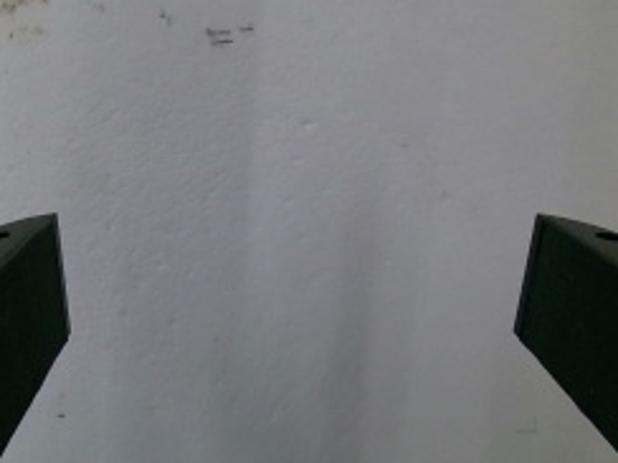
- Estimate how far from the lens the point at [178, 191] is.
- Approx. 18.2 centimetres
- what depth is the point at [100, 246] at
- Approx. 18.2 centimetres
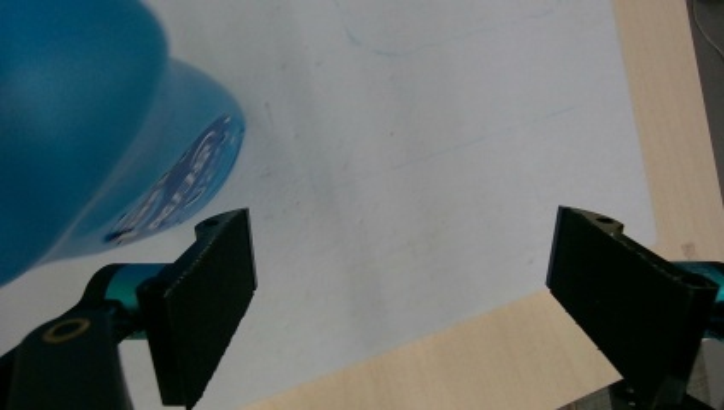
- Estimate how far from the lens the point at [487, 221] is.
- Approx. 26.7 centimetres
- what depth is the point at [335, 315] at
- Approx. 25.2 centimetres
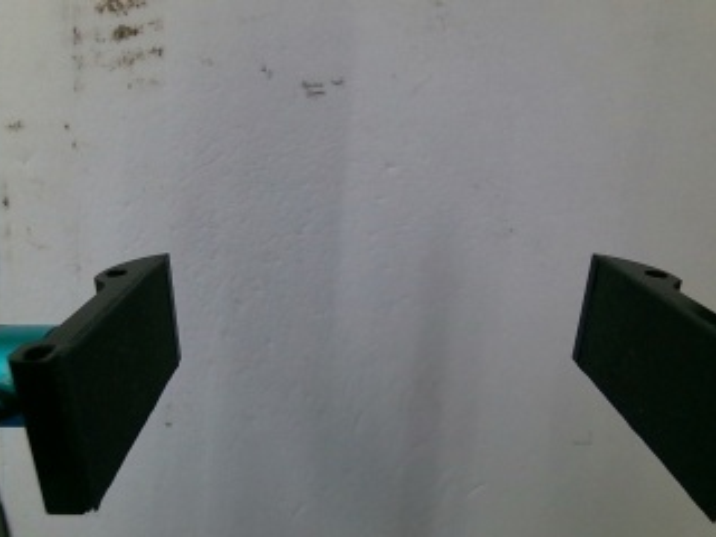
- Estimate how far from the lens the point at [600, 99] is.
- Approx. 17.6 centimetres
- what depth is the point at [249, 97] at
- Approx. 18.3 centimetres
